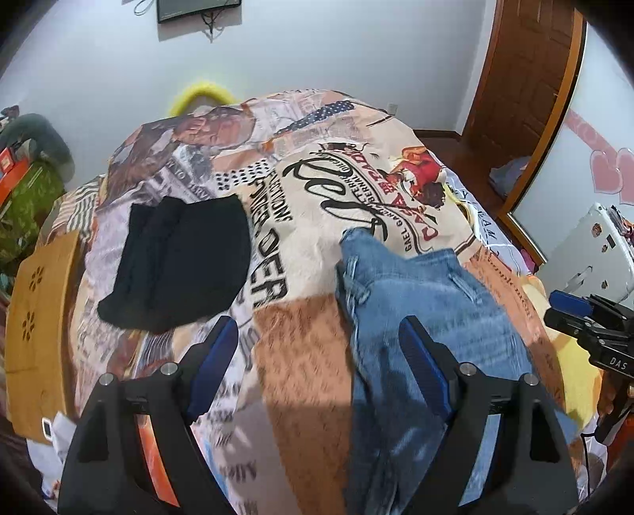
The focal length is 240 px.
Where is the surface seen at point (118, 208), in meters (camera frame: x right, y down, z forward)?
(-0.407, -0.095, 0.365)

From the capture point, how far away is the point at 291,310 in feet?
0.774

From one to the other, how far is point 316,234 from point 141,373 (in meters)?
0.303

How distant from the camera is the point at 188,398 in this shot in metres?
0.059

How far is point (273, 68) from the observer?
1.014 m

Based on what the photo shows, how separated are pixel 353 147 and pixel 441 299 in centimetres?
37.9

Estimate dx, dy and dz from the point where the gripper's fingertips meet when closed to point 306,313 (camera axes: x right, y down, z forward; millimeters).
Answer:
(-12, 25, 112)

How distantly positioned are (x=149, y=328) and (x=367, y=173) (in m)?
0.418

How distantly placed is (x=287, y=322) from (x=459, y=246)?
305 millimetres

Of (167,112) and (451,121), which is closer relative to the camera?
(167,112)

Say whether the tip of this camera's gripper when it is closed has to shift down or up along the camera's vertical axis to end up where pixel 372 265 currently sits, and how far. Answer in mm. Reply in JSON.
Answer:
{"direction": "up", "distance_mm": 26}

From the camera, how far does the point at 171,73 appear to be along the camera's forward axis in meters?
0.786

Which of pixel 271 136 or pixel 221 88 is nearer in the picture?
pixel 271 136

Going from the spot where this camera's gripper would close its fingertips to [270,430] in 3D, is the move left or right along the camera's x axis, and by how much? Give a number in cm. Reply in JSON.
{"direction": "left", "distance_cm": 3.8}

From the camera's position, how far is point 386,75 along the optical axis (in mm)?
1265

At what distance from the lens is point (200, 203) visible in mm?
429

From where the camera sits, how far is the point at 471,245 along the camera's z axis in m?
0.384

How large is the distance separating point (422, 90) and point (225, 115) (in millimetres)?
1669

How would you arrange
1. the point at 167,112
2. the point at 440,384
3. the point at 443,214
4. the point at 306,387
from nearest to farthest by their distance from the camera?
the point at 440,384, the point at 306,387, the point at 443,214, the point at 167,112

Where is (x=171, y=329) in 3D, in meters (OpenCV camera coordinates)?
(-0.208, 0.105, 0.288)

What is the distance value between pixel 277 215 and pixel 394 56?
1.603m

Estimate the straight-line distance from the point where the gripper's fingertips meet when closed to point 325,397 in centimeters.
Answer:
9.0

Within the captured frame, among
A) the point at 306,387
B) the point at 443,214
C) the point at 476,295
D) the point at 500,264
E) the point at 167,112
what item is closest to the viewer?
the point at 306,387

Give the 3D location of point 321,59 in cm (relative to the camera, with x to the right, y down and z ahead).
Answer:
(1.7, -112.1, 105.6)

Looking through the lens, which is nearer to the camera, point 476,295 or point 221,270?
point 476,295

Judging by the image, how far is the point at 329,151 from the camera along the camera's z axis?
422 millimetres

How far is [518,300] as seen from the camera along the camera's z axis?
28.4 centimetres
